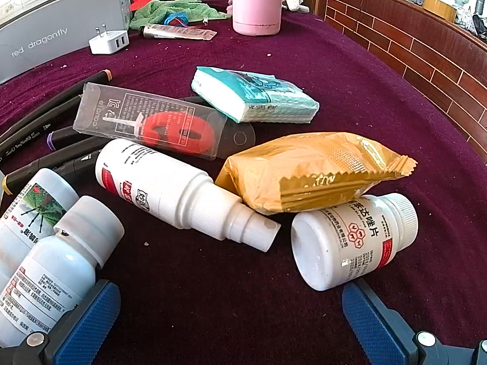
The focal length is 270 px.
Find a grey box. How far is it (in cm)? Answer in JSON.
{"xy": [50, 35], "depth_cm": 26.7}
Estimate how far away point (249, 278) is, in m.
0.115
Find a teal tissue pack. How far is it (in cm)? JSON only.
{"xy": [256, 99], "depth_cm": 13.6}
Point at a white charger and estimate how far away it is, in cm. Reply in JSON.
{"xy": [108, 43], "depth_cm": 26.8}
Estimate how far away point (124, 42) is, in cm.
28.8
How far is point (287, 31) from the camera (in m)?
0.308
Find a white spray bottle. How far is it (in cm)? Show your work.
Location: (174, 193)
Endpoints: (172, 226), (200, 169)
Size in pixels = sqrt((200 - 172)^2 + (226 - 169)^2) = 64 px
True size: about 2.8 cm
Depth = focal length * true size / size in pixels = 270 * 2.8 / 64 = 11.8 cm
